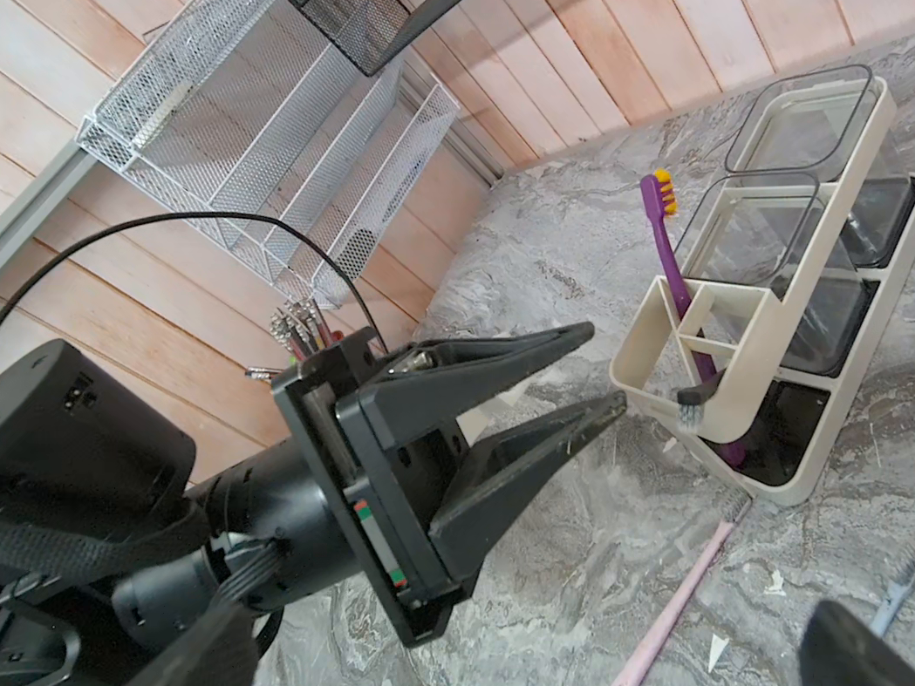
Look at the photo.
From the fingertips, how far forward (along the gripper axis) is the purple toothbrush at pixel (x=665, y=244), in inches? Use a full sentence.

In the gripper's forward direction, the gap from the tips to the purple toothbrush at pixel (x=665, y=244) measures 10.5 in.

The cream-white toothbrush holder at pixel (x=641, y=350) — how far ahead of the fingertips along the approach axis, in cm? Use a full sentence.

Measured along the approach axis, the fingertips are short of the cream-white toothbrush holder at pixel (x=641, y=350) by 25.8 cm.

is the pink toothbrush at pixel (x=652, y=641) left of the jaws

no

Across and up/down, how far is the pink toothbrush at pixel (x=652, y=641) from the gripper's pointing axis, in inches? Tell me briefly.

The gripper should go 2.9 in right and 9.8 in down.

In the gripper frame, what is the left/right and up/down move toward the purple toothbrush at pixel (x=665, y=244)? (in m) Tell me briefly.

You'd move 0.078 m right and 0.038 m down.

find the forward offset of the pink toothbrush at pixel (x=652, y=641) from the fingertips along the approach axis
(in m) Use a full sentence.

The forward offset of the pink toothbrush at pixel (x=652, y=641) from the gripper's fingertips along the approach axis is 0.177 m.

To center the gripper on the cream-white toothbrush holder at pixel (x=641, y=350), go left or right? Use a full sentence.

The cream-white toothbrush holder at pixel (x=641, y=350) is positioned to the gripper's right.

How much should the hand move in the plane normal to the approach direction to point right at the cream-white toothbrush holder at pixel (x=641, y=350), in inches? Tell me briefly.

The gripper should go 2.6 in right and 4.0 in down.

